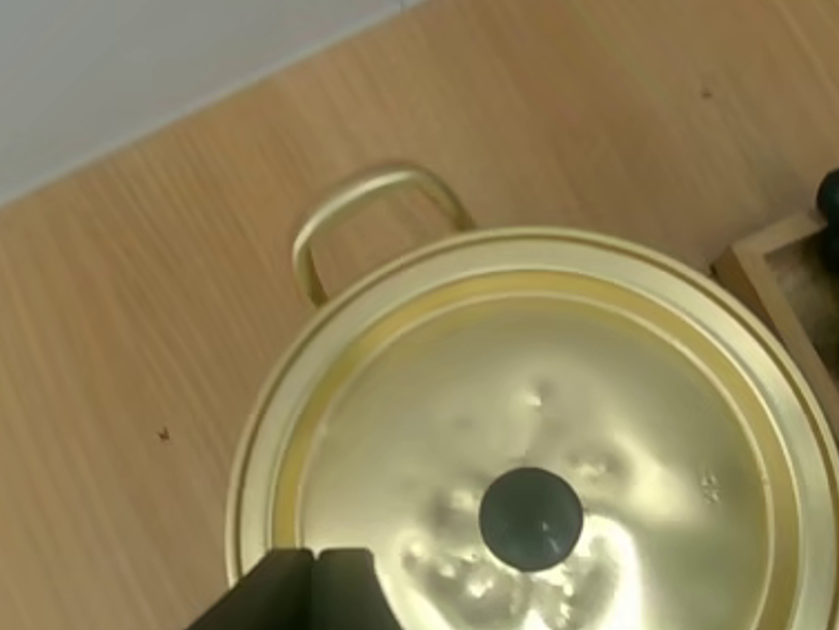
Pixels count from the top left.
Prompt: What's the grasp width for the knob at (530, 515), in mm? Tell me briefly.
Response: About 26 millimeters, judging by the image.

